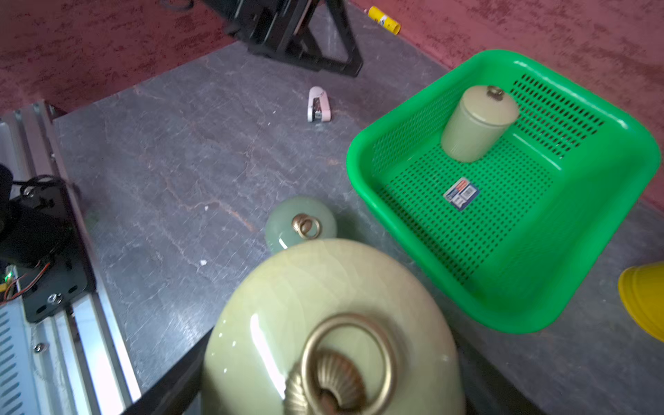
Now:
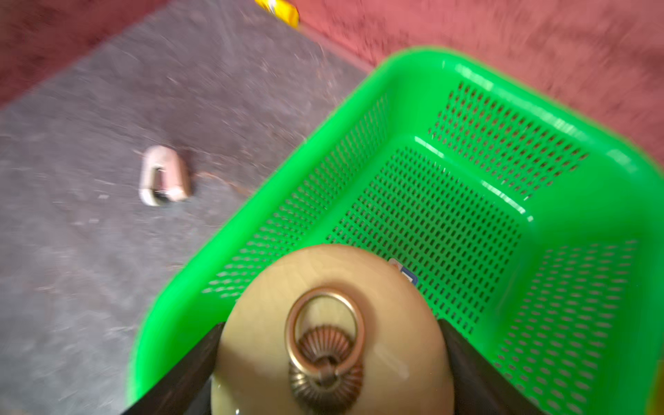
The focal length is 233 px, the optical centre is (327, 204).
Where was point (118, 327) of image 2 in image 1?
[287, 181]
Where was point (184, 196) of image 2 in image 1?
[328, 119]
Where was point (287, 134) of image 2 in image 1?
[393, 98]
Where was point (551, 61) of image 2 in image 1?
[585, 70]
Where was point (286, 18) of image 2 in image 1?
[392, 30]
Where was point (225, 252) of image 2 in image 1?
[387, 126]
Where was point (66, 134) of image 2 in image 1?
[249, 74]
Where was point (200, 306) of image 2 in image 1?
[368, 152]
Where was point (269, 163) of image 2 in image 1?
[381, 112]
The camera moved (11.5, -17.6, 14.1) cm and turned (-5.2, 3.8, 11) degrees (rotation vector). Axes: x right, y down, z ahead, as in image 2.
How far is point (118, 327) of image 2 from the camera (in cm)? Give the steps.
Same point in image 1: (287, 181)
Lens distortion: small, but non-square pixels can throw off triangulation
Estimated depth ≈ 24.3 cm
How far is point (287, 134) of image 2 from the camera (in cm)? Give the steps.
Same point in image 1: (393, 98)
Lens distortion: small, but non-square pixels can throw off triangulation
Estimated depth ≈ 32.6 cm
